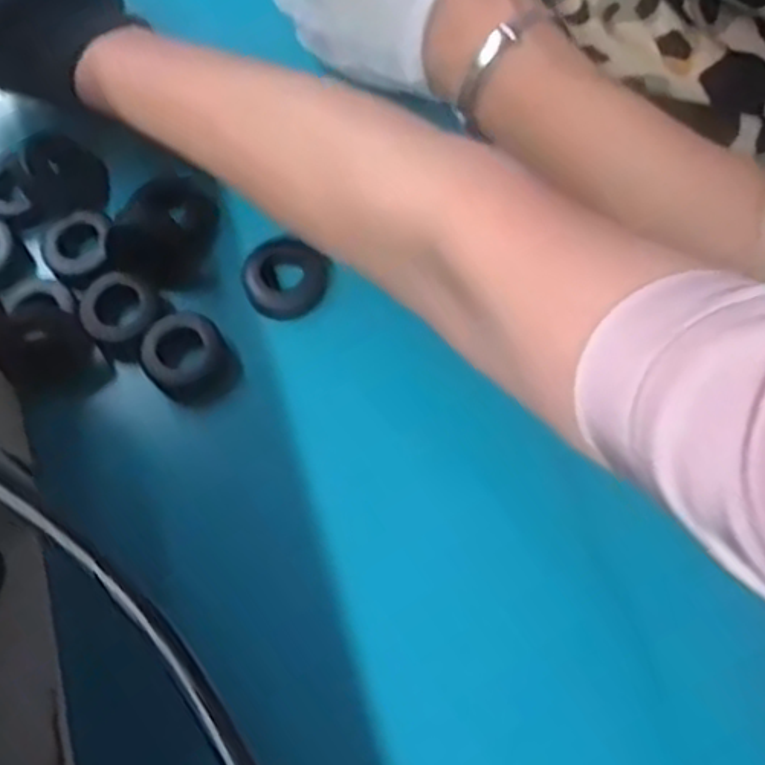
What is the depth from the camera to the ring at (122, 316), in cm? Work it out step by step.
Edge pixels: (141, 279), (97, 346)
True size parallel to the image plane ≈ 3.7 cm
Size in pixels = √((141 - 97)² + (346 - 279)²) = 80 px
Focal length ≈ 960 px
Distance = focal length · true size / size in pixels = 960 · 3.7 / 80 = 44.4 cm
